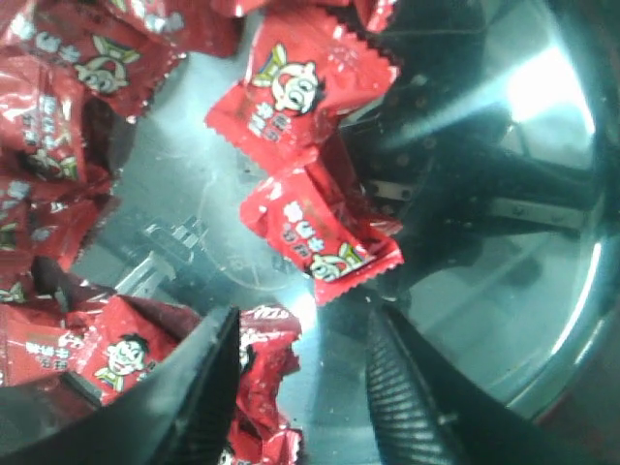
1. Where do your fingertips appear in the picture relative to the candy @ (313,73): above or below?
The fingertips appear below the candy @ (313,73) in the picture.
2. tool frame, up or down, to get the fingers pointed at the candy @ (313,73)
In the tool frame, pointing straight at the candy @ (313,73) requires the gripper to move up.
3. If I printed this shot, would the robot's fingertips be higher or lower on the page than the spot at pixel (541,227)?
In the shot, the robot's fingertips appear lower than the spot at pixel (541,227).
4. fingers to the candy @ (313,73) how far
From the end effector fingertips to the candy @ (313,73) it is 64 millimetres.
